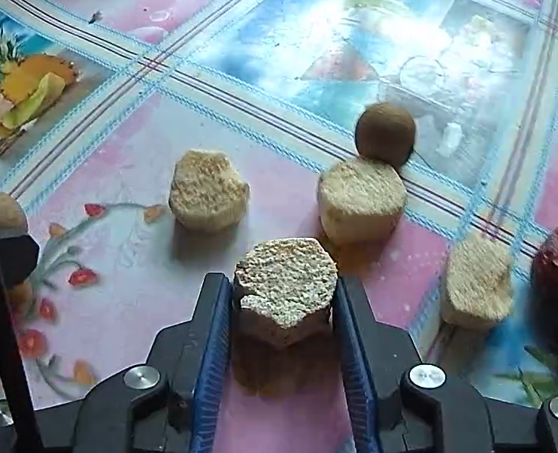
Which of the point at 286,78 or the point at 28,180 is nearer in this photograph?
the point at 28,180

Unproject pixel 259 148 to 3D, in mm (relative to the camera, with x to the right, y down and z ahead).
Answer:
(-7, -28, 163)

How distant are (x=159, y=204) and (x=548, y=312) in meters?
0.134

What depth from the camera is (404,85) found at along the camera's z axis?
178 mm

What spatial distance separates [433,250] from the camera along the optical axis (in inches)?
5.60

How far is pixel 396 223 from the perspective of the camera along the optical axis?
0.140m

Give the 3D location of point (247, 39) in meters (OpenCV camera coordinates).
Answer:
(-0.014, -0.083, 0.194)

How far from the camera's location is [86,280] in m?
0.138

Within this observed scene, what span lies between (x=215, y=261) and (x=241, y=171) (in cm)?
3.4

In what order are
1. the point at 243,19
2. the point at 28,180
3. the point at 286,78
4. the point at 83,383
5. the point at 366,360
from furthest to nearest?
the point at 243,19
the point at 286,78
the point at 28,180
the point at 83,383
the point at 366,360

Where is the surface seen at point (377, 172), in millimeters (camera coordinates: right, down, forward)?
(30, -16, 141)

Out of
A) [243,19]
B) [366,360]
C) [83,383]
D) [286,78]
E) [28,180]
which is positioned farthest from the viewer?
[243,19]

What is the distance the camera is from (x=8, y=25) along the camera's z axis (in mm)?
209

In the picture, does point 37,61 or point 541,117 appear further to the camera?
point 37,61

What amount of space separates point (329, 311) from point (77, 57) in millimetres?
165

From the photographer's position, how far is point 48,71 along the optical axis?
18.9 centimetres

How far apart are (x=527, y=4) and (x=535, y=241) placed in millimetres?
160

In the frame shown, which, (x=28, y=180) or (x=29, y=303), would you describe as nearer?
(x=29, y=303)

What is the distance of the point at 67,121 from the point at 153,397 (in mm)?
135

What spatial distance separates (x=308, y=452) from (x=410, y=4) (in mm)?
205

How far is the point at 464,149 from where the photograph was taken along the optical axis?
0.531ft

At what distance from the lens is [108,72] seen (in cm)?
18.6

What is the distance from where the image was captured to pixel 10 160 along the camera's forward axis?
16.3 centimetres
